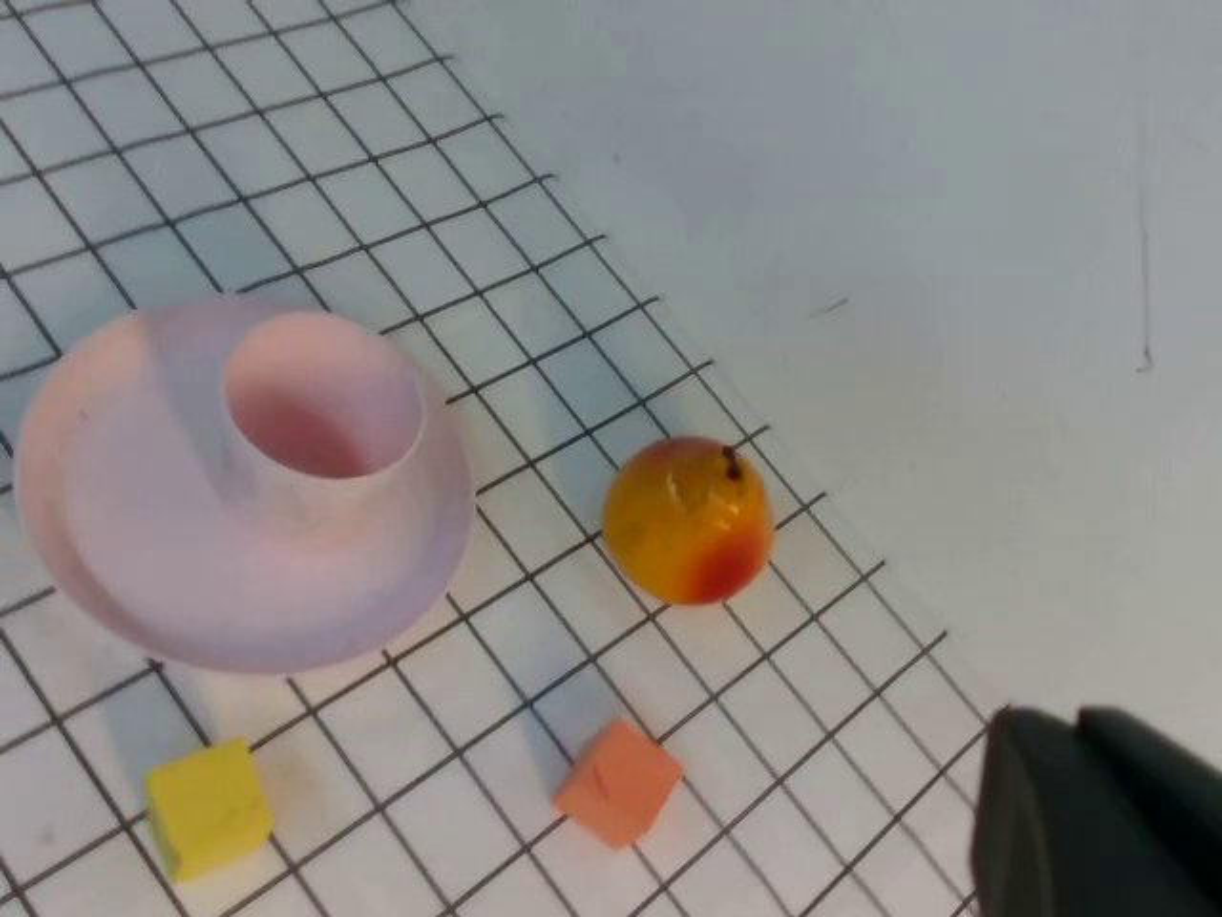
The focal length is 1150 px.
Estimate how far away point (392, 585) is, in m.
0.52
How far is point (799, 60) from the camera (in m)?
0.53
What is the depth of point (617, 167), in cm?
64.9
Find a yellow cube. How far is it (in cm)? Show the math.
Location: (210, 816)
Edge pixels: (189, 756), (226, 863)
Size in pixels = √((226 − 189)² + (863 − 756)²) = 113 px
Real size ≈ 4.1 cm
Depth = focal length × real size / size in pixels = 1150 × 4.1 / 113 = 41.7 cm
